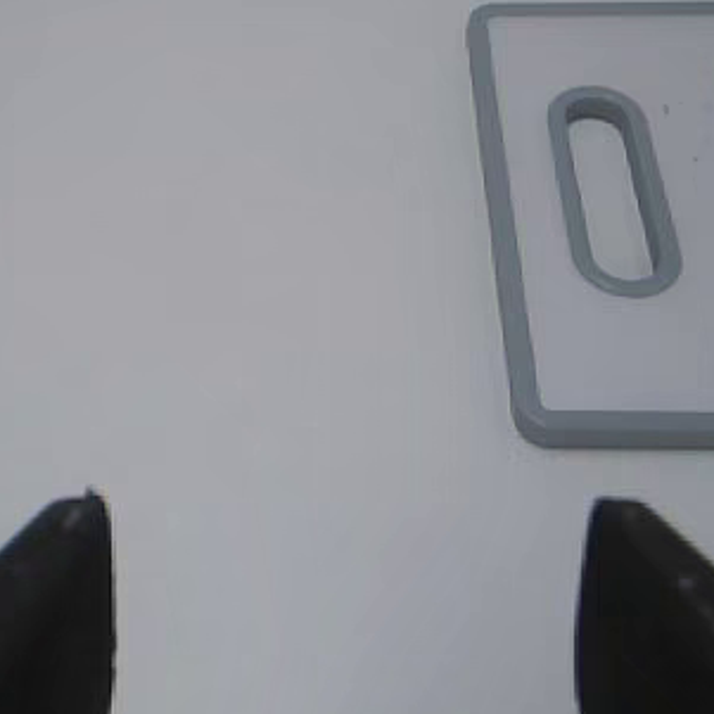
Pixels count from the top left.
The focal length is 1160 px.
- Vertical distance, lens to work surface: 13.2 inches
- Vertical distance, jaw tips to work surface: 8.7 inches
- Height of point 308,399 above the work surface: 0.0 inches
